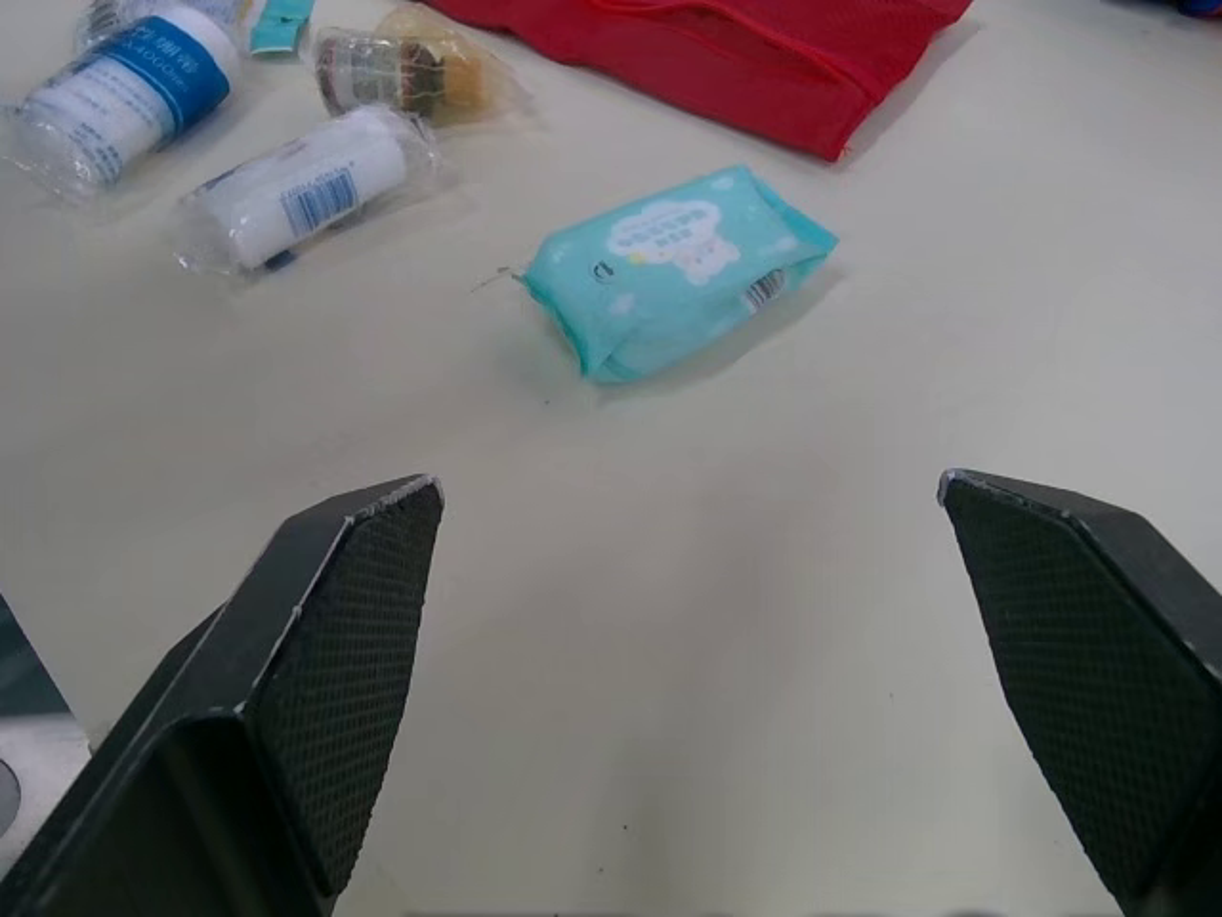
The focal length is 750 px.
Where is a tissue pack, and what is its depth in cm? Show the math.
Pixel: (678, 264)
Edge pixels: (641, 199), (722, 335)
Apparent size = √((722 - 641)² + (335 - 199)²) = 158 px
Real size ≈ 4.8 cm
Depth = focal length · real size / apparent size = 750 · 4.8 / 158 = 22.8 cm
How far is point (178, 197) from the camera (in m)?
0.26
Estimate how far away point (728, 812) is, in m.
0.14
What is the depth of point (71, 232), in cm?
24.5
